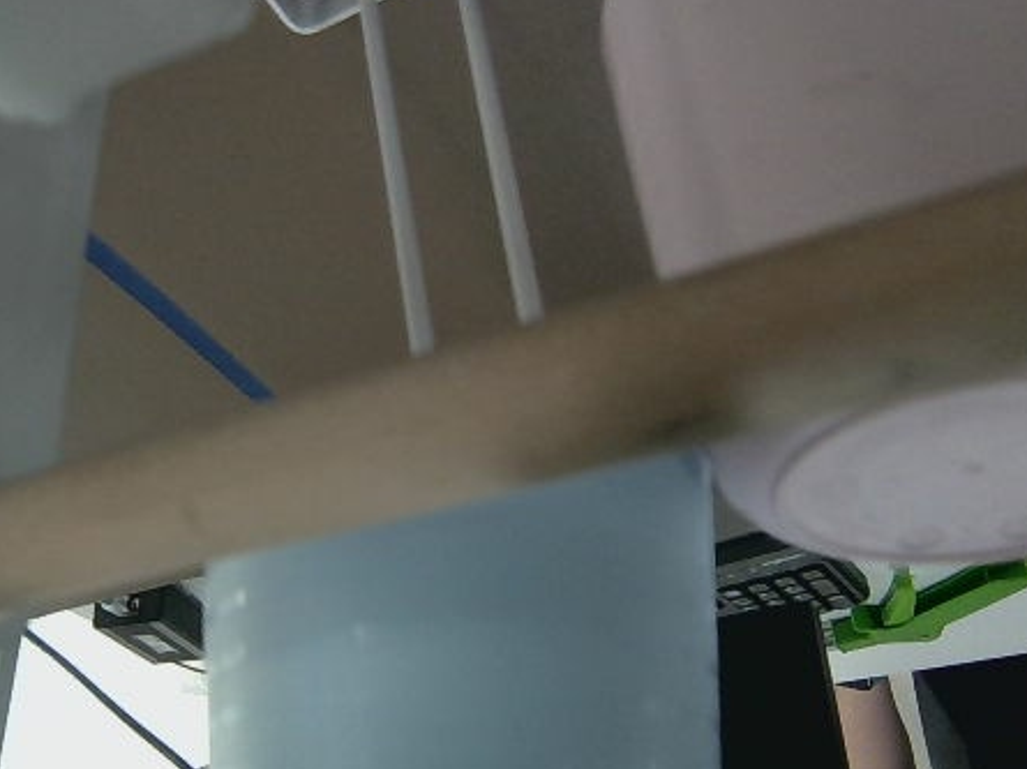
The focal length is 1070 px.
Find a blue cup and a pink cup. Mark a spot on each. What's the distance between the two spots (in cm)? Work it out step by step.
Blue cup: pixel (451, 712), depth: about 9.9 cm
Pink cup: pixel (868, 70), depth: about 12.1 cm
Offset across the image: about 8.3 cm
Depth offset = 12.1 - 9.9 = 2.2 cm
Straight-line distance = sqrt(offset across the image^2 + depth offset^2) = sqrt(8.3^2 + 2.2^2) = 8.6 cm
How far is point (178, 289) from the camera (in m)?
0.343
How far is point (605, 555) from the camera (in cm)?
10.4
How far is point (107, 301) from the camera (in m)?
0.348
